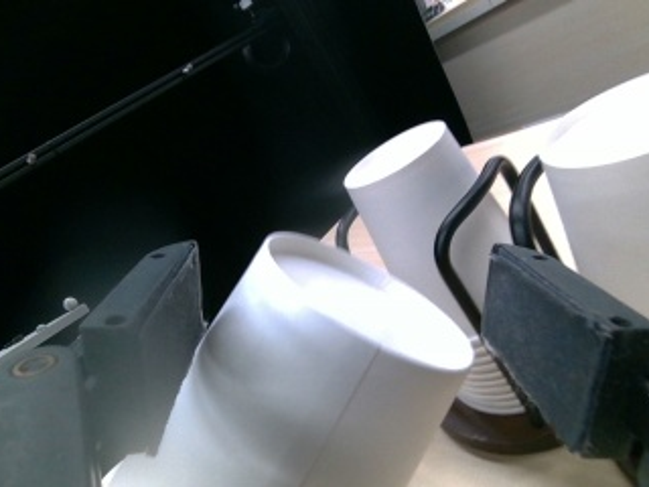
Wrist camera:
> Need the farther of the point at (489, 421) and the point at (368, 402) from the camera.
The point at (489, 421), it's more distant.
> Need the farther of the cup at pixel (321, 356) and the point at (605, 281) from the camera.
The point at (605, 281), it's more distant.
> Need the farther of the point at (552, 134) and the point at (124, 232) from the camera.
The point at (124, 232), it's more distant.
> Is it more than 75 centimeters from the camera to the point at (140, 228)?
yep
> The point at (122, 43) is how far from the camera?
I'd say 125.2 centimeters.
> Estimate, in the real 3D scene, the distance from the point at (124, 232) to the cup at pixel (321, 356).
129.4 centimeters
